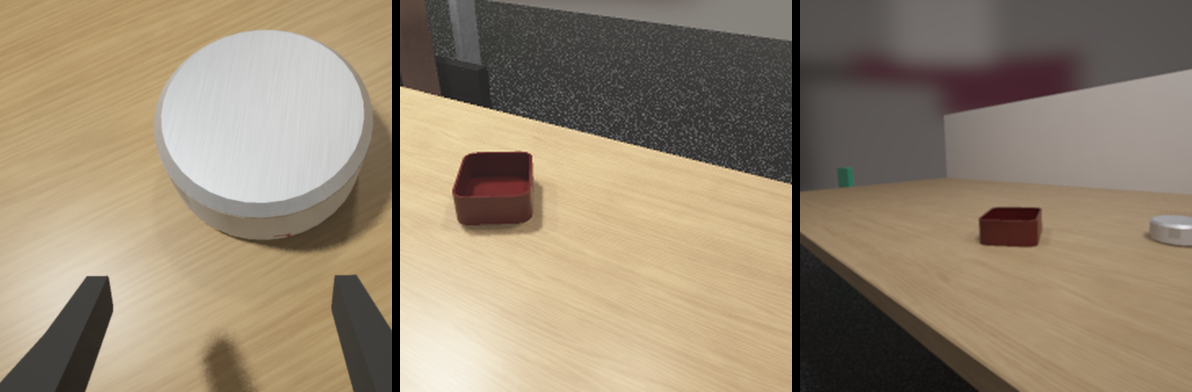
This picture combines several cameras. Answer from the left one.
Prompt: Please compute the straight-line distance between the can @ (263, 132) and the point at (181, 135). (in inches) Format: JSON
Response: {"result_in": 1.2}

Prompt: Give the depth of the can @ (263, 132) relative to the camera. (in inches) Format: JSON
Response: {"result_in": 6.5}

Prompt: For this image, is the camera closer to the point at (6, 52) or not, when compared with the point at (360, 86)? Format: JSON
Response: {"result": false}

Prompt: How far away from the viewer does the point at (380, 19) sit? (in inches) Format: JSON
Response: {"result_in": 8.6}

Prompt: the point at (27, 75) or the point at (181, 135) nearer to camera
Format: JSON
Response: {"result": "point at (181, 135)"}

Prompt: Let me know the depth of the point at (350, 320). (in inches) Format: JSON
Response: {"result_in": 4.2}

Prompt: Guess how far the point at (122, 357) is from the lens. (in inches) Format: JSON
Response: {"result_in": 7.0}

